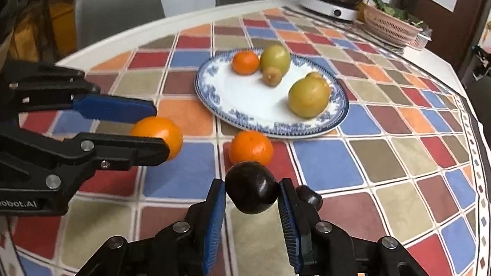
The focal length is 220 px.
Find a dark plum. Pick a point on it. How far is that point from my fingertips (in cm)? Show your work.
Where the fingertips would meet: pixel (253, 186), depth ≈ 12.9 cm
Dark plum: pixel (251, 191), depth ≈ 10.8 cm
Forward = object depth - fingertip depth = 10.8 - 12.9 = -2.1 cm
Right of the fingertips ≈ -0.1 cm
Down from the fingertips ≈ -0.3 cm
Straight-line distance = sqrt(forward^2 + right^2 + down^2) = sqrt((-2.1)^2 + (-0.1)^2 + (-0.3)^2) = 2.1 cm
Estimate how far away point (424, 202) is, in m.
0.196
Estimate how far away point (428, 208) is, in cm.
19.1
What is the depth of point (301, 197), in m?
0.171
